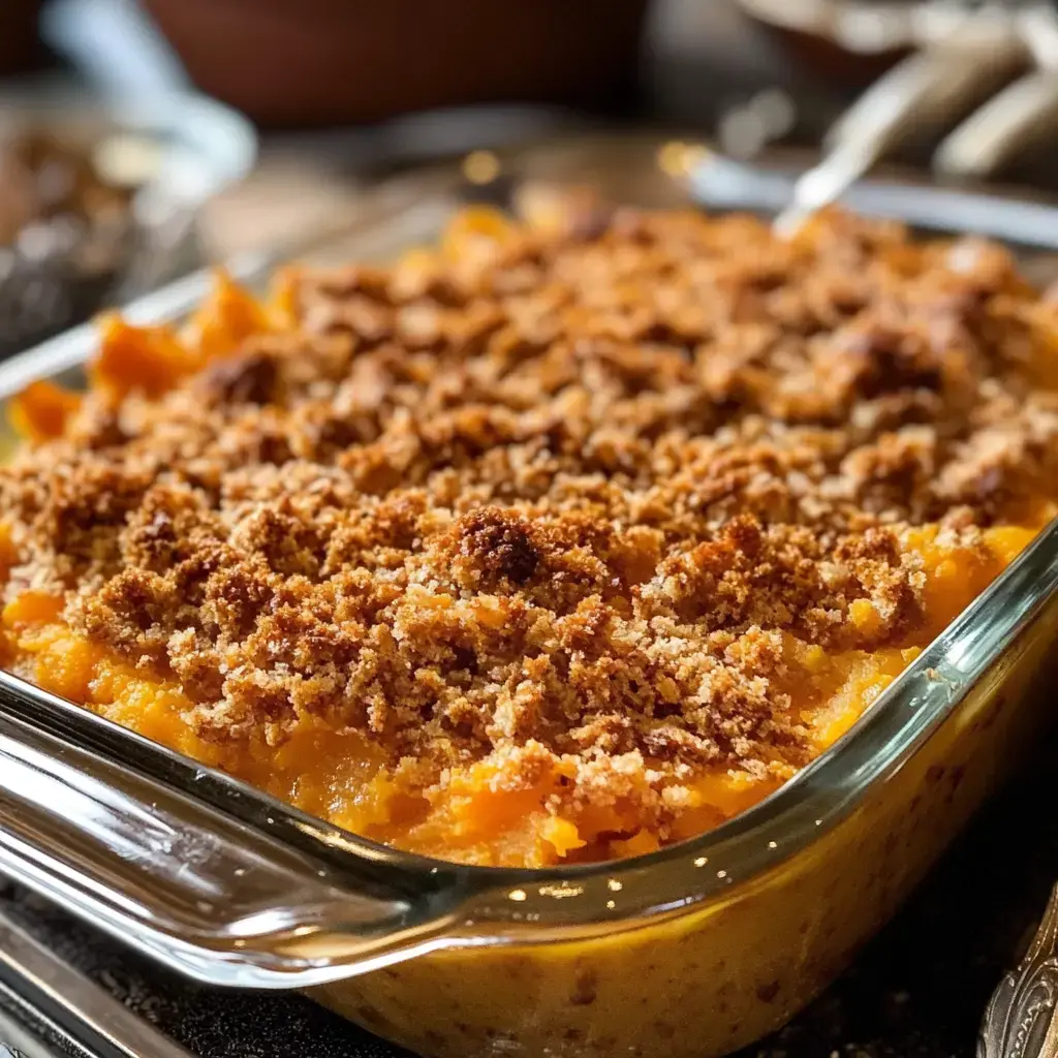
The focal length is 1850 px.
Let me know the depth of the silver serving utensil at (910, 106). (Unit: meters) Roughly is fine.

0.59m

